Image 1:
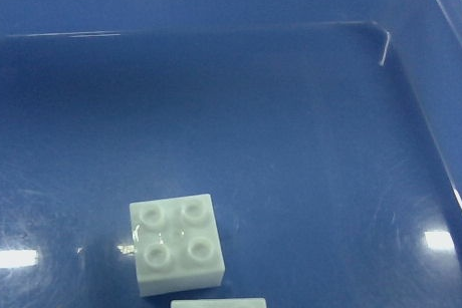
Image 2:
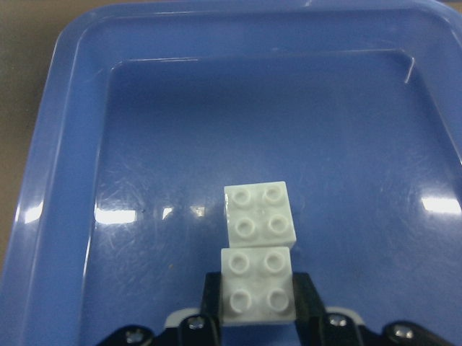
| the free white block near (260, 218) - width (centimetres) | 3.2 |
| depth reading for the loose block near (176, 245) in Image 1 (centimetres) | 17.1 |
